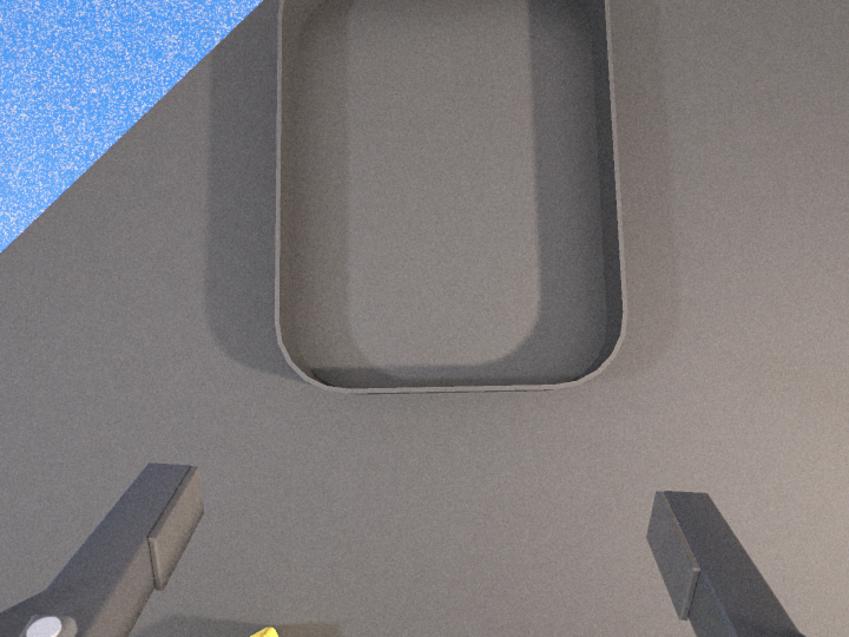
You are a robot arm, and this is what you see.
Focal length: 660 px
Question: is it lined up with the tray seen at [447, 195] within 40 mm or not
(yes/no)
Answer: yes

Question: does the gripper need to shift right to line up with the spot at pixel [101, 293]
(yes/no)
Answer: no

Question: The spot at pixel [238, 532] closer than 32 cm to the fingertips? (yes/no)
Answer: yes

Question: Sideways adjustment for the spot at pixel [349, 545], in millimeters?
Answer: left: 45 mm

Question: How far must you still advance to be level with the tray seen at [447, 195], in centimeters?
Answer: 24.9 cm

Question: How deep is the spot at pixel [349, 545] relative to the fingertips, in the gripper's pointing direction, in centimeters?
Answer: 15.8 cm

